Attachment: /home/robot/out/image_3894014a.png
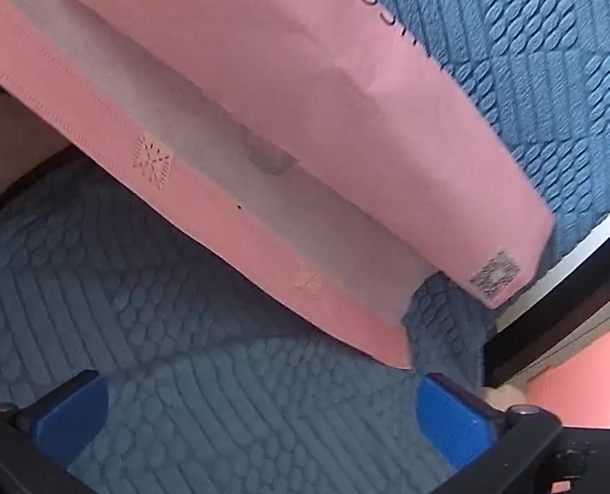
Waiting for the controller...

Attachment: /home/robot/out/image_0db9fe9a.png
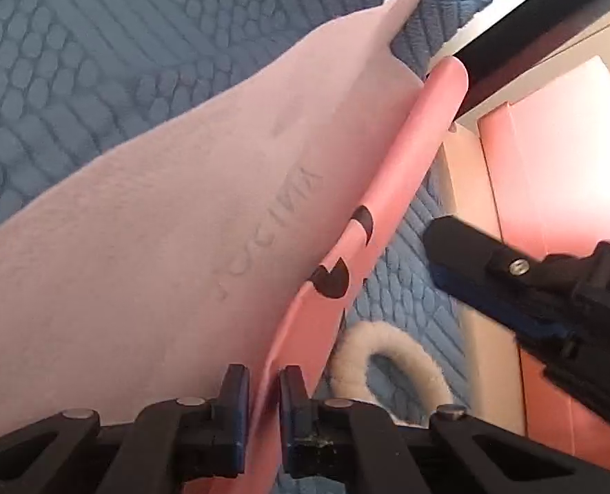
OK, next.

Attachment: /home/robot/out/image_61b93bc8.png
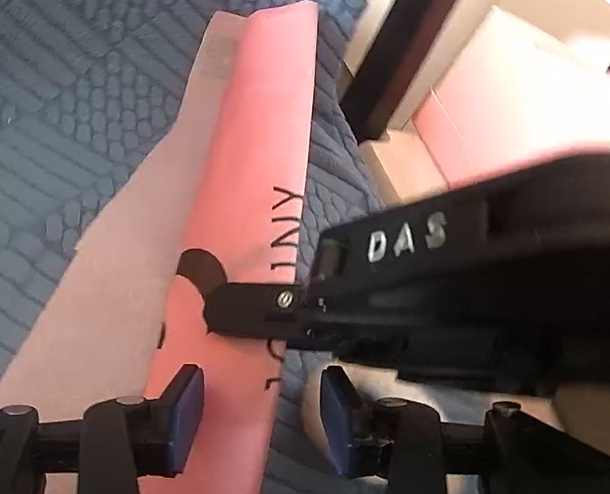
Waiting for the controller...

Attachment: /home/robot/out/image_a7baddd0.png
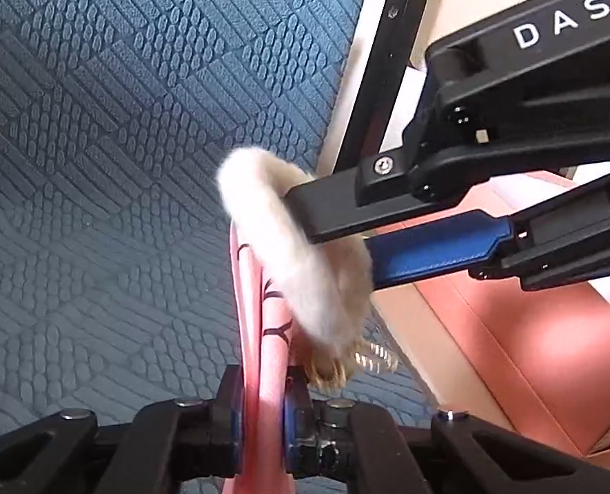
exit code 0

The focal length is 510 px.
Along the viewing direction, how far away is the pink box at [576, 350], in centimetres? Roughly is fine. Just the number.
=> 33
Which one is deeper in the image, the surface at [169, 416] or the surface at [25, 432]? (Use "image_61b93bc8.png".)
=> surface at [169, 416]
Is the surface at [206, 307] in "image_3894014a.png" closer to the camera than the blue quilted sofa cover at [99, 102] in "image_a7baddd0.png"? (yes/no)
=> Yes
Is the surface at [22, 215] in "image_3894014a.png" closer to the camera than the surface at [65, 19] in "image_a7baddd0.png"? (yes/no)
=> Yes
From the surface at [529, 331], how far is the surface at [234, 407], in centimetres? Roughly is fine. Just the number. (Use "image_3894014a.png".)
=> 28
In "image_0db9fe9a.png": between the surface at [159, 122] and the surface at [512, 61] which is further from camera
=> surface at [512, 61]
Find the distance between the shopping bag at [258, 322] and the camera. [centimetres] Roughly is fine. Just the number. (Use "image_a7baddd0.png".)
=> 14
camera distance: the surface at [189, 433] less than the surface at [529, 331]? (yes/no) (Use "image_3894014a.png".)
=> Yes
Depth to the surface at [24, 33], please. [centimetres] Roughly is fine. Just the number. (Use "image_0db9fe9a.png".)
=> 16
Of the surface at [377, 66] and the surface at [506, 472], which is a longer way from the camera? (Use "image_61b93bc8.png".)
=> surface at [377, 66]
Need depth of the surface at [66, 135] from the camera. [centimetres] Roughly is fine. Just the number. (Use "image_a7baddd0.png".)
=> 40
